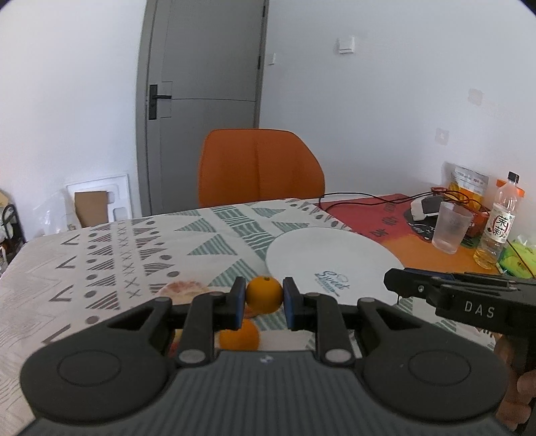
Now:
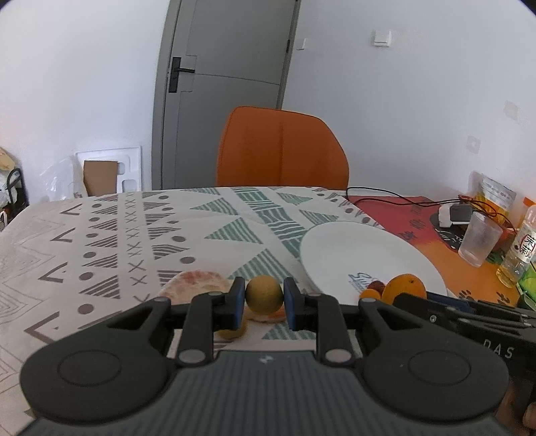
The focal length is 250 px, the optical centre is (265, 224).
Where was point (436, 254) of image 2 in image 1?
[407, 247]
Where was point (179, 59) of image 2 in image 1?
[156, 86]
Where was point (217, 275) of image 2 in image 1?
[197, 284]
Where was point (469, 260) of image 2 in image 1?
[443, 248]
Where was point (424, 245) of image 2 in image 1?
[395, 240]
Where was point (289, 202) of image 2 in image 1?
[262, 215]
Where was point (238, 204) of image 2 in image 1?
[216, 222]
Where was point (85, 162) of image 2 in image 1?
[76, 194]
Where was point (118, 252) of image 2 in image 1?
[115, 273]
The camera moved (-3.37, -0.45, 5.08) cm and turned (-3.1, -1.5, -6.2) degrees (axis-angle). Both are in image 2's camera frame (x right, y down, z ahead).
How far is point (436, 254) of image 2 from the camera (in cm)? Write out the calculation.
Match in image 1: (407, 247)
Lens distortion: too large to triangulate
Depth by eye ~ 41.7 cm
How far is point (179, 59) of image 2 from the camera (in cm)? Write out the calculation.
Match in image 1: (156, 86)
Lens distortion: too large to triangulate
Depth by eye ~ 121.4 cm
